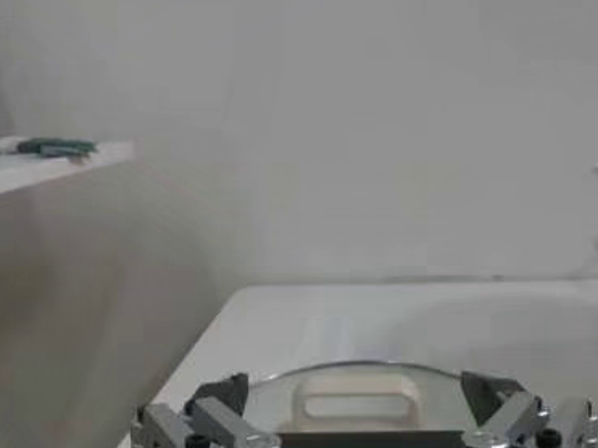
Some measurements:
50 cm — is the spot at (228, 203) closer than that to the camera?
no
What is the depth value of the spot at (276, 303), in cm? Reply in plain English.
Around 65.9 cm.
which one is more distant the spot at (121, 423) or the spot at (161, 160)
Reply in plain English.
The spot at (121, 423) is farther.
For this image, is the spot at (529, 286) less than 30 cm away from the camera?
no
